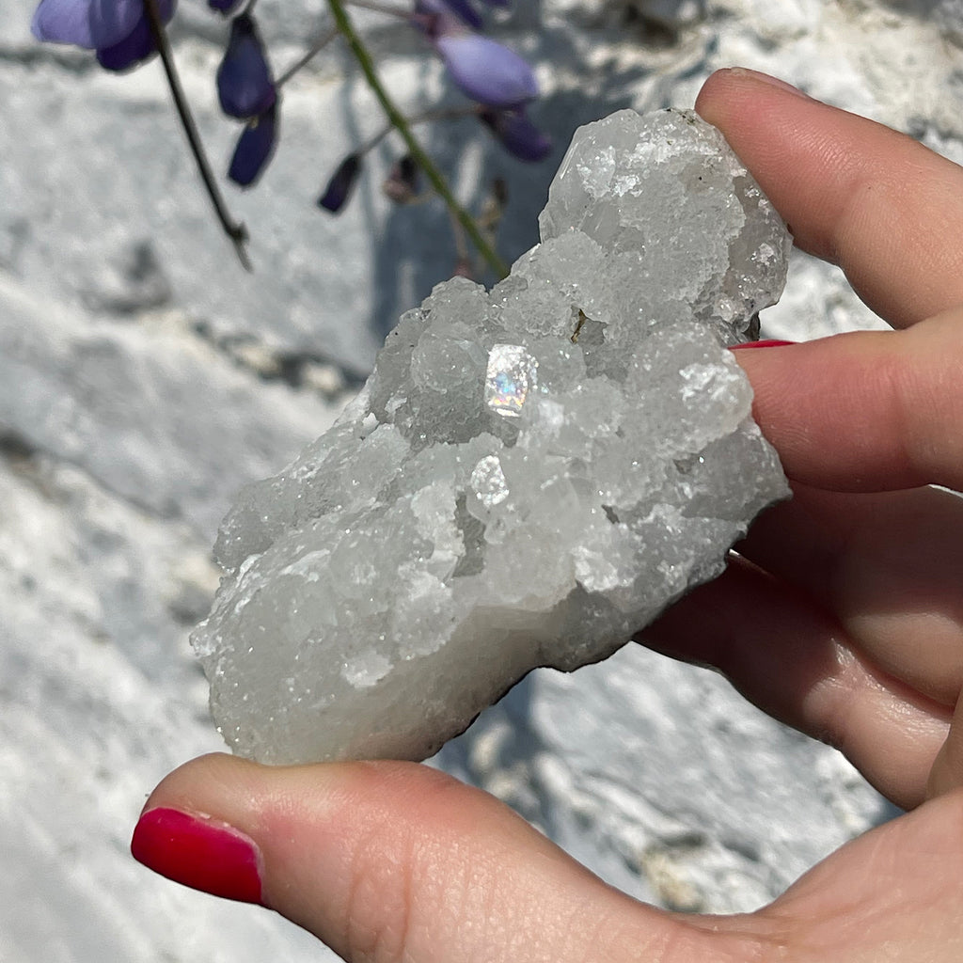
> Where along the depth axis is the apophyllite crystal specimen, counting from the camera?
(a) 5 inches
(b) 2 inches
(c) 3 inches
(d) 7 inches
d
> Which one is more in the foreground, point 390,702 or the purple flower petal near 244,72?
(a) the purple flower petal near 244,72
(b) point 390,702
b
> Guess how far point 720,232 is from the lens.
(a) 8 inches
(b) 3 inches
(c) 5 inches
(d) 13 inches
a
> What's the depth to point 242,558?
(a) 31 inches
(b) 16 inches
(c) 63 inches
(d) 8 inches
d
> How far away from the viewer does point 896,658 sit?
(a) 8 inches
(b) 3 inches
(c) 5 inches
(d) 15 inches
a
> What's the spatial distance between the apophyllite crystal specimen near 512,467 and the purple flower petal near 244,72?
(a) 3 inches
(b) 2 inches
a
